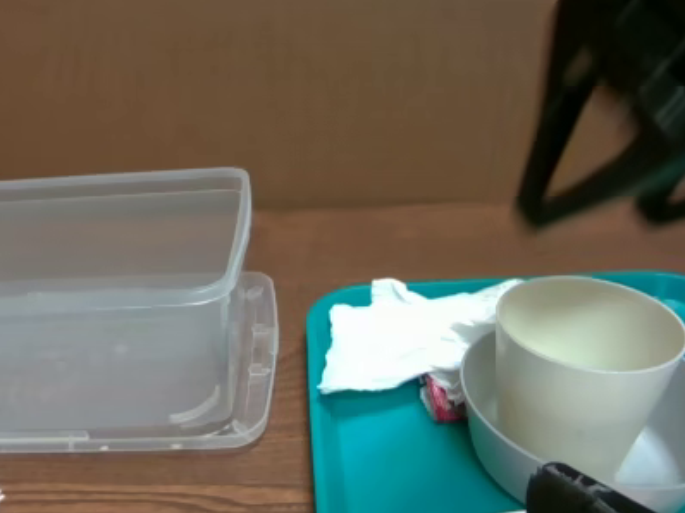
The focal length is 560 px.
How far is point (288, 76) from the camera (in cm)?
55.3
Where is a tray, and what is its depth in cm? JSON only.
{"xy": [405, 486], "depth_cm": 28.8}
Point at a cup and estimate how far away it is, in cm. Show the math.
Position in the image: (592, 343)
Opposite edges: (530, 450), (614, 282)
Apparent size = √((614 - 530)² + (450 - 282)²) = 188 px
True size ≈ 8.9 cm
Distance = focal length · true size / apparent size = 560 · 8.9 / 188 = 26.5 cm
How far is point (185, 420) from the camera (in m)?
0.33
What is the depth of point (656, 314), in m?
0.25
